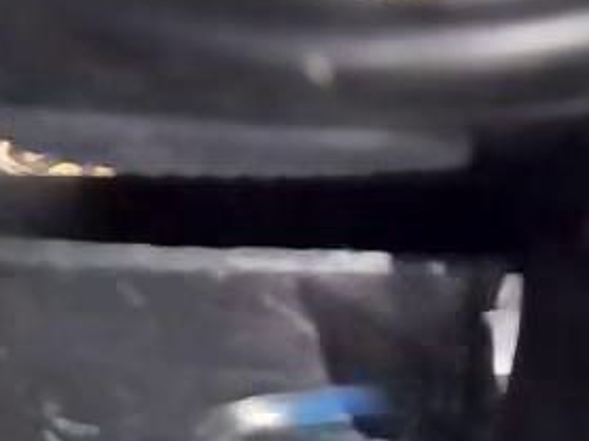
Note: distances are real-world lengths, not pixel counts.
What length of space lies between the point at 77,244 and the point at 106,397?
0.152 feet

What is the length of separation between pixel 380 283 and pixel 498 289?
0.019 metres

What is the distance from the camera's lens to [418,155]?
0.200 feet

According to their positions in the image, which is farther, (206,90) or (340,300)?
(340,300)

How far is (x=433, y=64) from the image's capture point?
51 millimetres

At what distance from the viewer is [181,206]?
0.084 metres

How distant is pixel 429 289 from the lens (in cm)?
10.3

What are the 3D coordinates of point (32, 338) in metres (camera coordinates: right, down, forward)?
(-0.045, 0.021, 0.116)

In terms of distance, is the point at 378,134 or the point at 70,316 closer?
the point at 378,134

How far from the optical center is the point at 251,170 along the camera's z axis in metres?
0.069

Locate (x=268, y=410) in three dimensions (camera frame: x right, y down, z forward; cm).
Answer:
(-0.5, 3.4, 11.3)

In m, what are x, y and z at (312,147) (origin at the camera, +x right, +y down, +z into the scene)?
(0.002, -0.007, 0.062)

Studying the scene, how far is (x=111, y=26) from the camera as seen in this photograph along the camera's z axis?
2.15 inches

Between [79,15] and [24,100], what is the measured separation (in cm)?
1.1

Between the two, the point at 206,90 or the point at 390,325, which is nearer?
the point at 206,90

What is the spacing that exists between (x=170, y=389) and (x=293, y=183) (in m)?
0.053

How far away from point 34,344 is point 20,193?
1.50 inches

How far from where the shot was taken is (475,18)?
0.159 feet

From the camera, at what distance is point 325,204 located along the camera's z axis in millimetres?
80

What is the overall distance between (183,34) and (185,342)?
67 millimetres

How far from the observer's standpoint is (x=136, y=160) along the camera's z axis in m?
0.068
